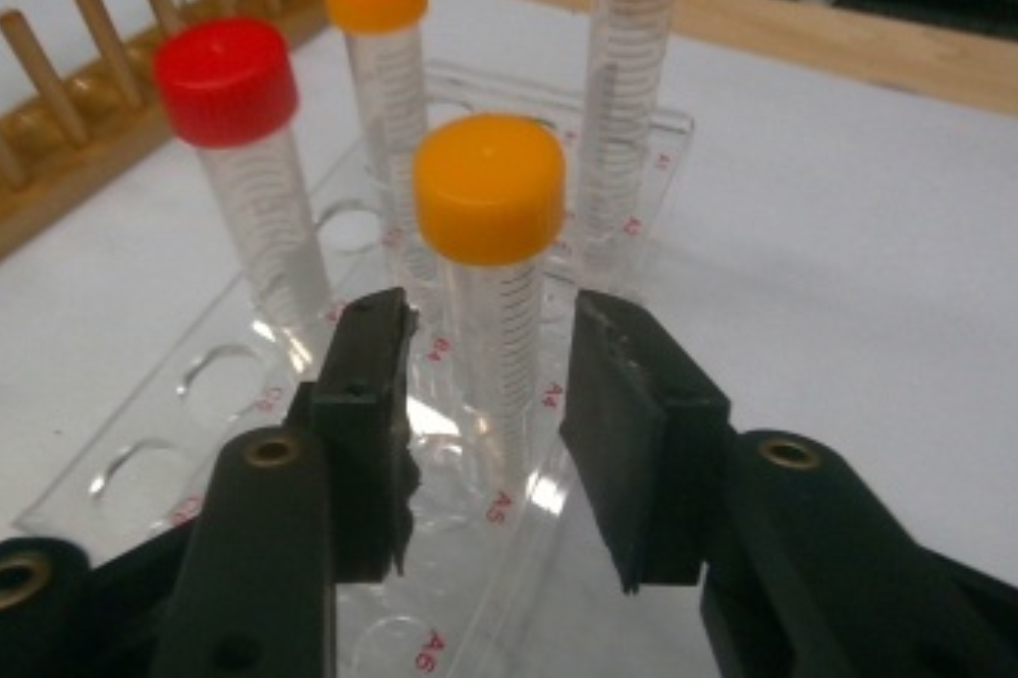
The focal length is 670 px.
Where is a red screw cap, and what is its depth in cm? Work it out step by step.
Location: (224, 77)
Edge pixels: (164, 103), (288, 62)
Size in the image = sqrt((288 - 164)^2 + (103 - 62)^2) = 131 px
True size ≈ 2.0 cm
Distance = focal length * true size / size in the image = 670 * 2.0 / 131 = 10.2 cm
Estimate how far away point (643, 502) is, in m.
0.077
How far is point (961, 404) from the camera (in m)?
0.190
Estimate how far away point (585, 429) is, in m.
0.095
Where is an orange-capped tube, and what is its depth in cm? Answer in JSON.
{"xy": [490, 160], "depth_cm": 8.8}
